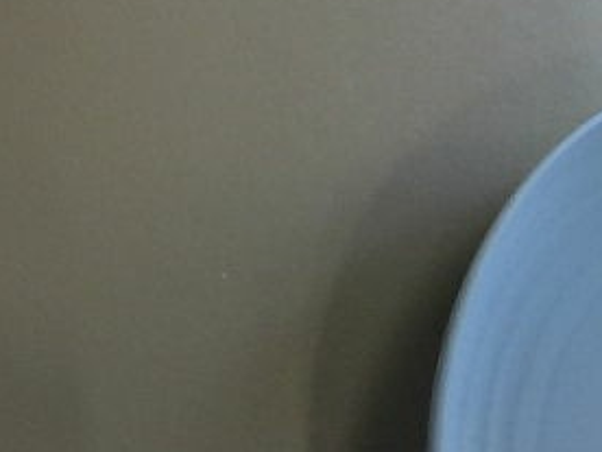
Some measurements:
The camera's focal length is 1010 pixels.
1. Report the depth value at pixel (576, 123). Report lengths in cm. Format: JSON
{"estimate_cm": 30.8}
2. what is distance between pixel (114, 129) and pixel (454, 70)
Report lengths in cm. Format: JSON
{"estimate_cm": 10.3}
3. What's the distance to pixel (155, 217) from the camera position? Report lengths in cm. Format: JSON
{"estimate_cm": 25.3}
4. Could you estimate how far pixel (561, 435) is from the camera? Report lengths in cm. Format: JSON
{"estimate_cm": 28.2}
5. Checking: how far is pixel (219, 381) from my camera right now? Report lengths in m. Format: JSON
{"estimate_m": 0.253}
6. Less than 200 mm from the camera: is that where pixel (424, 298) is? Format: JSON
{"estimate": false}
